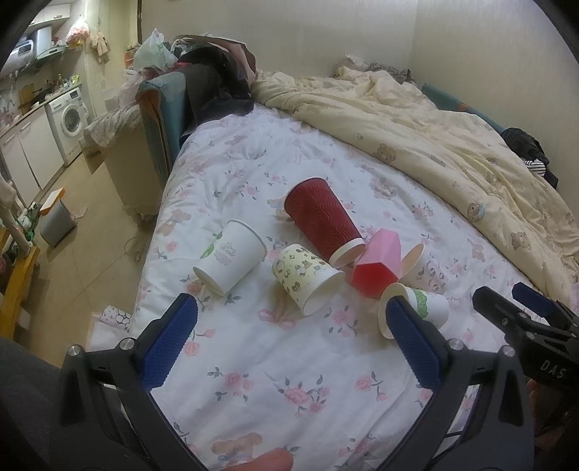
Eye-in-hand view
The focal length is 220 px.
<question>Suppose the green logo and the yellow bear-print cup at 306,279 swapped spots. In the image, which side of the green logo would the yellow bear-print cup at 306,279 then be on: left or right?</question>
<answer>left</answer>
<question>Consider two statements: the yellow bear-print cup at 306,279 is to the right of the green logo, and the yellow bear-print cup at 306,279 is to the left of the green logo. Which statement fails, the second claim or the first claim?</question>
<answer>the second claim</answer>
